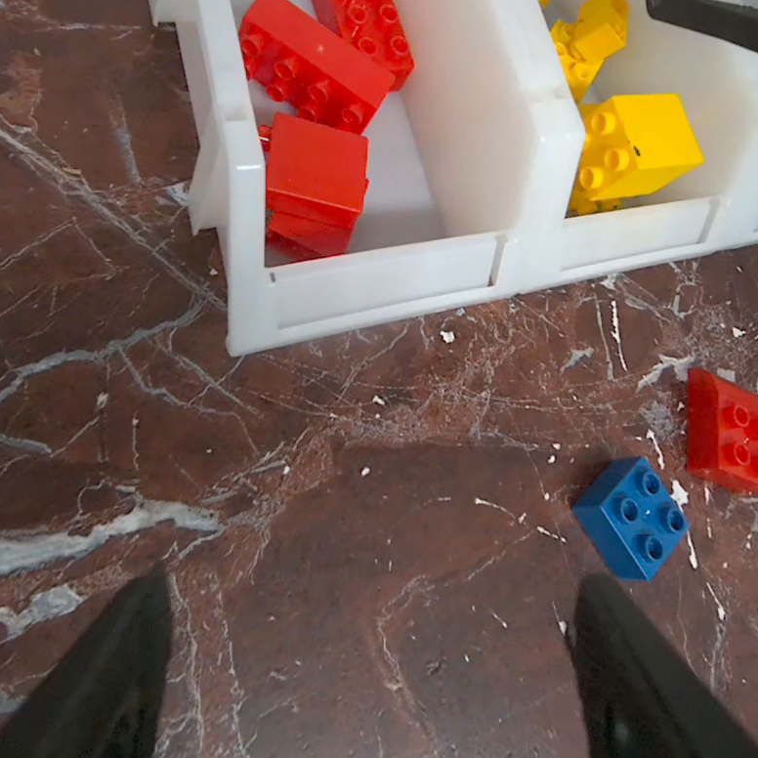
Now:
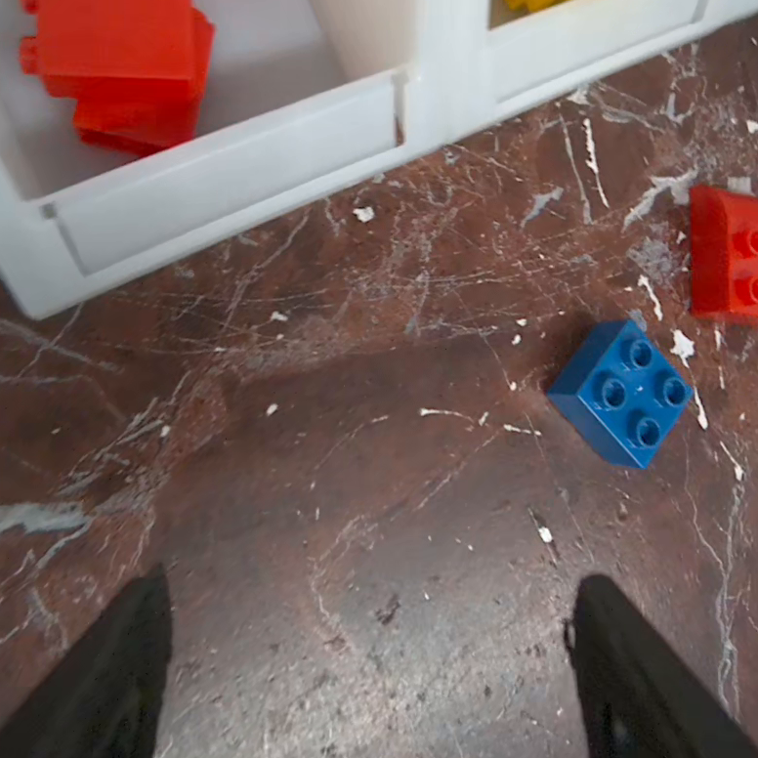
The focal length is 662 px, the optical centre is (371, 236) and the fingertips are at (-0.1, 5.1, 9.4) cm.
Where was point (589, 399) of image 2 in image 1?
[609, 511]
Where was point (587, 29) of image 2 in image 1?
[626, 233]
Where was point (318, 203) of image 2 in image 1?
[415, 320]
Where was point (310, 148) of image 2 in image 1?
[432, 275]
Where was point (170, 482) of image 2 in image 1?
[284, 511]
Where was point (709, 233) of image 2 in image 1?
[703, 406]
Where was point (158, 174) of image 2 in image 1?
[338, 269]
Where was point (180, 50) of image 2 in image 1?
[354, 191]
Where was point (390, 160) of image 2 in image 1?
[477, 297]
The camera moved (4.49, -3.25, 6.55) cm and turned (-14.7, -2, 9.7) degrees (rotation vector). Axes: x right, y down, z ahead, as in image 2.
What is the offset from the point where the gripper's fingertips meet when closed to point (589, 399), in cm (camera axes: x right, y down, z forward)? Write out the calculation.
Same point in image 1: (609, 511)
Lens distortion: small, but non-square pixels can throw off triangulation
Depth by eye ≈ 20.7 cm
Right of the camera ≈ 6.8 cm
Down from the camera ≈ 4.8 cm
From the fingertips = (right, down, depth) - fingertips = (6.8, 4.8, 20.7) - (-0.1, 5.1, 9.4) = (6.9, -0.3, 11.3) cm
Is that point where the fingertips would close? no
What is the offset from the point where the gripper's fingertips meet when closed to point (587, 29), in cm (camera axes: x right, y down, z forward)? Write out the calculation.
Same point in image 1: (626, 233)
Lens distortion: small
With the camera's turn undone = (626, 233) rotated by (14.7, 2, -9.7) degrees = (646, 10)
Parallax in x = 646 - 587 = 59 px
Pixels from centre = 646 - 371 = 275 px
Depth = (focal length · move right - pixels from centre · move ahead) / parallax = (662 · 4.49 - 275 · 6.55) / 59 = (2972.38 - 1801.25) / 59 = 1171.13 / 59 = 19.8 cm
Right of the camera ≈ 6.5 cm
Down from the camera ≈ -5.8 cm
From the fingertips = (right, down, depth) - fingertips = (6.5, -5.8, 19.8) - (-0.1, 5.1, 9.4) = (6.6, -10.9, 10.4) cm
Is that point where the fingertips would close? no
